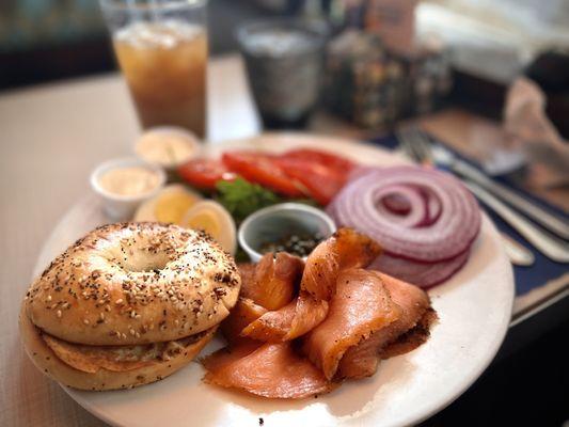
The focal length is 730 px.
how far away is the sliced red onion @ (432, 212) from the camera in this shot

Approximately 18.6 in.

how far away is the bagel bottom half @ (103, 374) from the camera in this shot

Approximately 14.0 in.

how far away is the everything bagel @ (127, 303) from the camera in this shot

Approximately 14.4 in.

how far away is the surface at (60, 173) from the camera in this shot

Approximately 23.0 in.

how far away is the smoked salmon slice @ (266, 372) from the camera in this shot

Approximately 14.8 in.

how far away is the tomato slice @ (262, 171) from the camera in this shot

Approximately 20.0 in.

